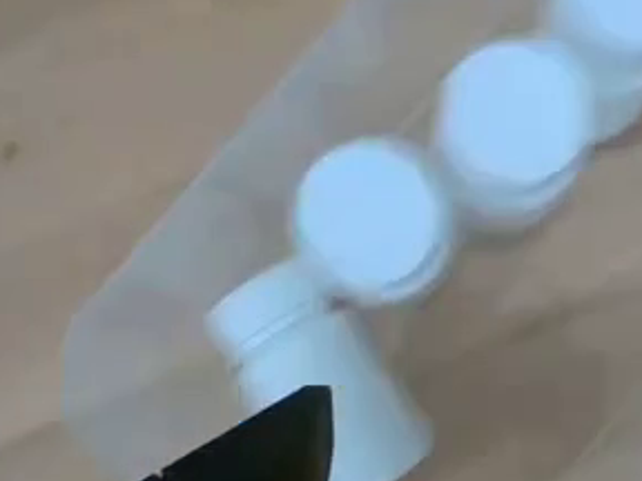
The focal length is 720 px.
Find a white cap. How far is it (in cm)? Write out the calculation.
Position in the image: (368, 208)
Edge pixels: (372, 139), (372, 303)
Size in pixels = 303 - 139 = 164 px
Actual size ≈ 4.2 cm
Distance = focal length * actual size / size in pixels = 720 * 4.2 / 164 = 18.4 cm
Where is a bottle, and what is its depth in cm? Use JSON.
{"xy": [290, 341], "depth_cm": 21.1}
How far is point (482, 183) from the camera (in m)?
0.179
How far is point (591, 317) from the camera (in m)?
0.246
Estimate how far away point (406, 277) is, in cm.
18.1
